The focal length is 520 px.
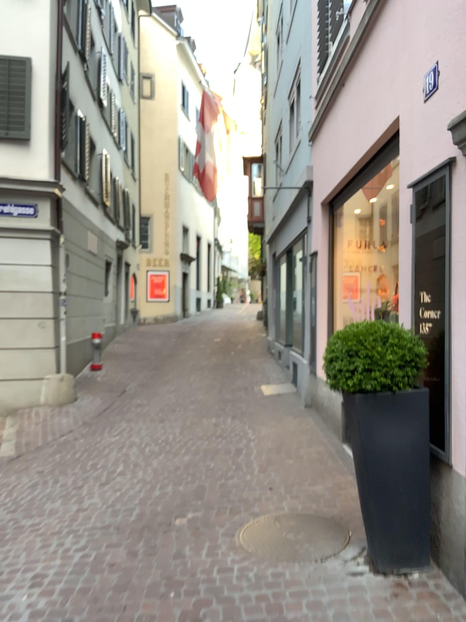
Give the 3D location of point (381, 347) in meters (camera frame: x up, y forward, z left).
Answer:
(-0.23, 2.78, -0.80)

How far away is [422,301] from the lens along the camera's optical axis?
3.00 m

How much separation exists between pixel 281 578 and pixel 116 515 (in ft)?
5.01

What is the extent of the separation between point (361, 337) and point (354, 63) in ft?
9.84

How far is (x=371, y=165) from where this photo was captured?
432 cm

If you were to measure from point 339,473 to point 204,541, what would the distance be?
164 cm

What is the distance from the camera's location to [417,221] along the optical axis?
3.01 m

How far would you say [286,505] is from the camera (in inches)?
152

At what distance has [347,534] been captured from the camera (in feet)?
11.0

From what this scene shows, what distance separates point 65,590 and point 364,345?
82.8 inches

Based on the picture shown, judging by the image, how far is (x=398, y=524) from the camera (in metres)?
2.76

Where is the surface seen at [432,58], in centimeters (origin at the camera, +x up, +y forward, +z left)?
(138, 292, -112)

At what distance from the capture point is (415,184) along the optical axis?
306cm

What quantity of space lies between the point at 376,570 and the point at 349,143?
11.5ft

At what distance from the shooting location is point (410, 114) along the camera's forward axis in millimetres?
3229

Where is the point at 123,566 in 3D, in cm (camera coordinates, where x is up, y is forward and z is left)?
(-154, 307, 64)

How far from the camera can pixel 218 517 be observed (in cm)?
370
